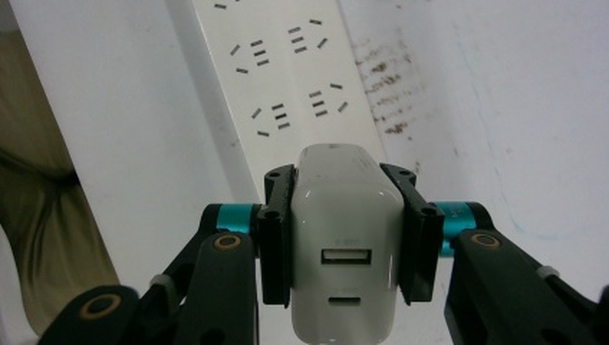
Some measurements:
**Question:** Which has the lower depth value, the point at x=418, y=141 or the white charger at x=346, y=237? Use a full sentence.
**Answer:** Measured from the camera, the closer of the point at x=418, y=141 and the white charger at x=346, y=237 is the white charger at x=346, y=237.

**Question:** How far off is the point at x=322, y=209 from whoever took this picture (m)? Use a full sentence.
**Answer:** The range from the camera to the point at x=322, y=209 is 0.077 meters.

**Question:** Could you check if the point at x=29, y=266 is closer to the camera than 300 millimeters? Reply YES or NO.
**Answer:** NO

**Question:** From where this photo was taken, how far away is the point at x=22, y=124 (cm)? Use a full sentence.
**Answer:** In camera coordinates, the point at x=22, y=124 has a depth of 35.3 centimeters.

